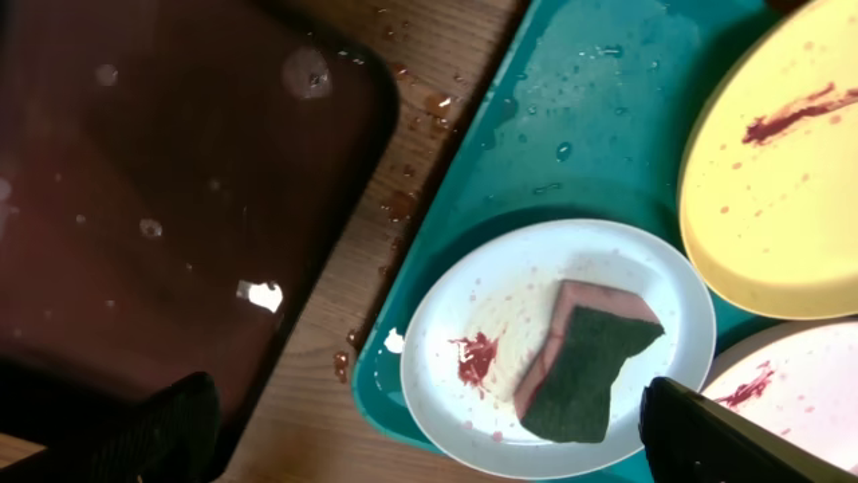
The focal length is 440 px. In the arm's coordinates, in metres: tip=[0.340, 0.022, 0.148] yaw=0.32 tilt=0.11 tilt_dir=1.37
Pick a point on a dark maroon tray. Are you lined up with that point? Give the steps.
Dark maroon tray: at (197, 113)
Going straight down, the gripper lands at: (413, 203)
Error right in the picture ≈ -0.108 m
Error up in the picture ≈ 0.049 m
Picture right, in the arm's axes = (cos(yaw), sin(yaw)) = (cos(0.32), sin(0.32)) = (0.949, 0.315)
Picture up, in the arm's axes = (-sin(yaw), cos(yaw)) = (-0.315, 0.949)
Move = error right × picture right + error up × picture up = -0.108 × (0.949, 0.315) + 0.049 × (-0.315, 0.949) = (-0.118, 0.012) m
New position = tip + move = (0.340, 0.022) + (-0.118, 0.012) = (0.222, 0.034) m
Length of the move = √((-0.118)² + 0.012²) = 0.119 m
Lined up (within 0.02 m)? 0.119 ≥ 0.02, so no
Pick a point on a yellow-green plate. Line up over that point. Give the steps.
Yellow-green plate: at (770, 173)
Going straight down, the gripper lands at: (413, 203)
Error right in the picture ≈ 0.191 m
Error up in the picture ≈ 0.019 m
Picture right, in the arm's axes = (cos(yaw), sin(yaw)) = (cos(0.32), sin(0.32)) = (0.949, 0.315)
Picture up, in the arm's axes = (-sin(yaw), cos(yaw)) = (-0.315, 0.949)
Move = error right × picture right + error up × picture up = 0.191 × (0.949, 0.315) + 0.019 × (-0.315, 0.949) = (0.175, 0.078) m
New position = tip + move = (0.340, 0.022) + (0.175, 0.078) = (0.515, 0.100) m
Length of the move = √(0.175² + 0.078²) = 0.192 m
Lined up already (within 0.02 m)? 0.192 ≥ 0.02, so no
